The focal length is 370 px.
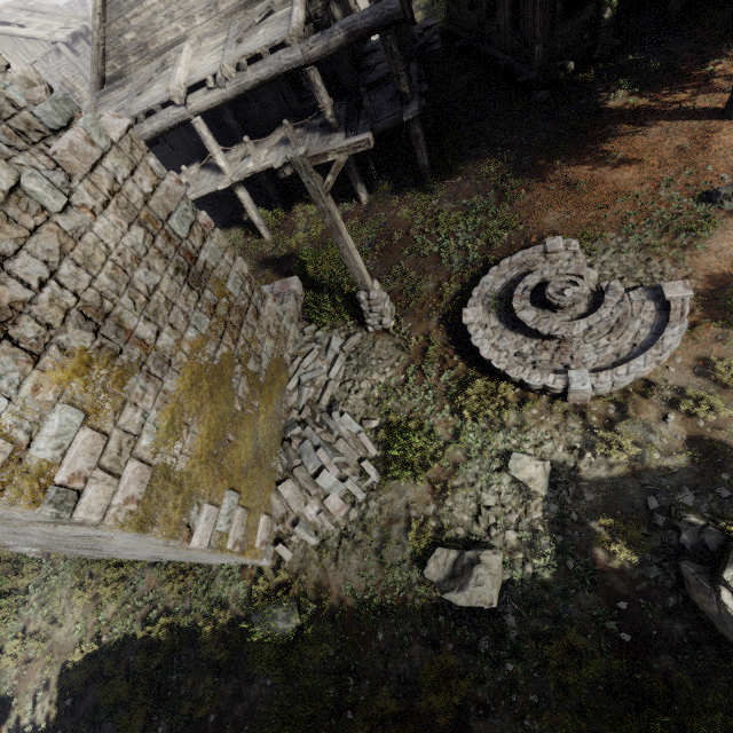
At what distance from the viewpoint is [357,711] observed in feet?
19.3

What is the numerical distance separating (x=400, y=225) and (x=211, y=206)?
9552mm

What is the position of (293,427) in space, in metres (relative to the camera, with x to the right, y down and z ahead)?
(-1.79, 1.51, 9.02)

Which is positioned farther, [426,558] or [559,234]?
[559,234]

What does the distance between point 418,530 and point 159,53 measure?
1710 centimetres

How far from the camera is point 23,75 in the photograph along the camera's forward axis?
5676mm

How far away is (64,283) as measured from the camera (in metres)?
4.93

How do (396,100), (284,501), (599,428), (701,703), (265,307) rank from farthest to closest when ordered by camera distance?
1. (396,100)
2. (265,307)
3. (284,501)
4. (599,428)
5. (701,703)

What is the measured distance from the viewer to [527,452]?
711cm

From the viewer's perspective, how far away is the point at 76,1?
4959cm

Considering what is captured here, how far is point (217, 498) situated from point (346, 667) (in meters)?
3.77

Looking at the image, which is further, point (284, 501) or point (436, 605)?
point (284, 501)

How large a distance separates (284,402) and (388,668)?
5.89 m

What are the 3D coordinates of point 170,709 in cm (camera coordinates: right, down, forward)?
(-391, 683, 730)

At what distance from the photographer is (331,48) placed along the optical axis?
1028 cm

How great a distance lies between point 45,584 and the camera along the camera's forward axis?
10352mm

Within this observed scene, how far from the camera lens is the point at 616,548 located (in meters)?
5.73

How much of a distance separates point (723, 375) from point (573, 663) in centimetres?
543

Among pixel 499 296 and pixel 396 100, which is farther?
pixel 396 100

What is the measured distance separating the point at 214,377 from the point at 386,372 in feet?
13.5

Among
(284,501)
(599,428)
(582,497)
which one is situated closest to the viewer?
(582,497)

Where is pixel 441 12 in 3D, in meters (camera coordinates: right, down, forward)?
(4.21, -19.87, 20.55)

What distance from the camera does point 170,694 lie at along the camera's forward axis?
24.4 ft
